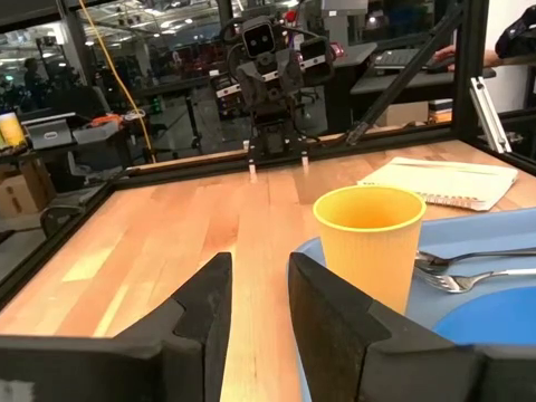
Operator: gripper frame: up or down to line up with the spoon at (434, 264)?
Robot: down
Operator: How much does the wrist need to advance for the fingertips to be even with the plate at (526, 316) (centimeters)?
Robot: 14.1 cm
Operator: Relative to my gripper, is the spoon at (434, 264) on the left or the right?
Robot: right
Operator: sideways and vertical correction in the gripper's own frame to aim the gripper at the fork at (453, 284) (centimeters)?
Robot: right by 21.5 cm, down by 13.9 cm
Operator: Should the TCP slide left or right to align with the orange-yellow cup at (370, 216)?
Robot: right
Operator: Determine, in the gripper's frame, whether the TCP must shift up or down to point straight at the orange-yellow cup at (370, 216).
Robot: down
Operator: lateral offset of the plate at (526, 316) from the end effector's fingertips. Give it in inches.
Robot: right by 9.0 in
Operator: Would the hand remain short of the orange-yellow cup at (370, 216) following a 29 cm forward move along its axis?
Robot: no
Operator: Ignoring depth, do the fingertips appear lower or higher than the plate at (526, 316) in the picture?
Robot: higher
